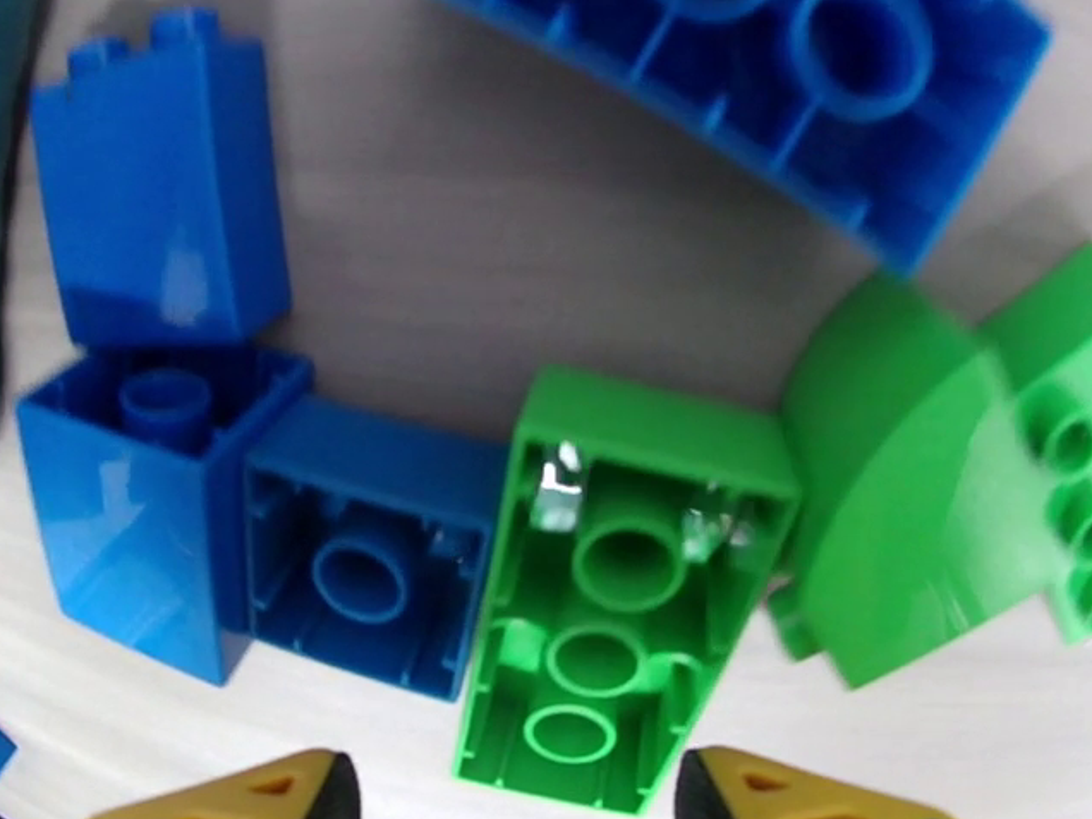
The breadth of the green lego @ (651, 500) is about 3 centimeters.
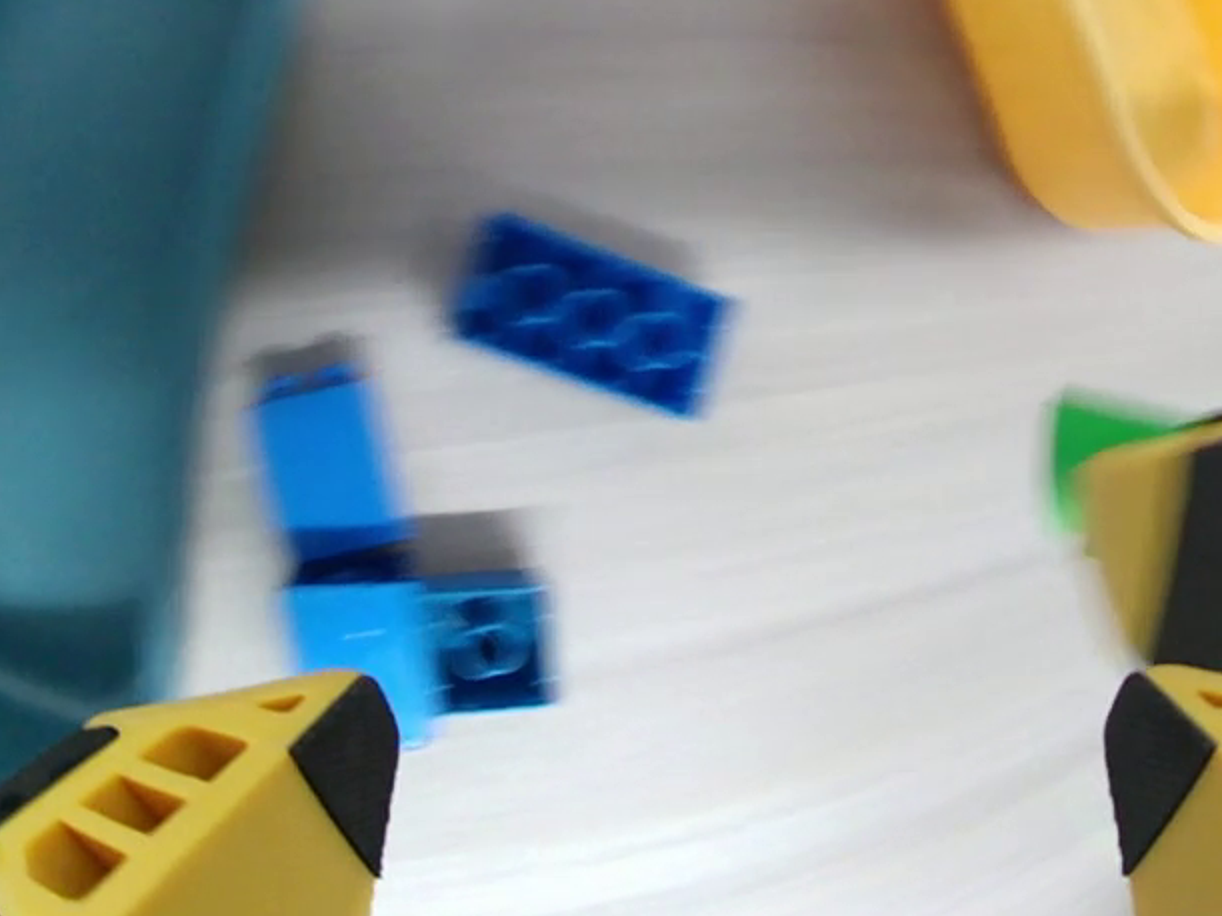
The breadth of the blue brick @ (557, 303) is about 3 centimeters.
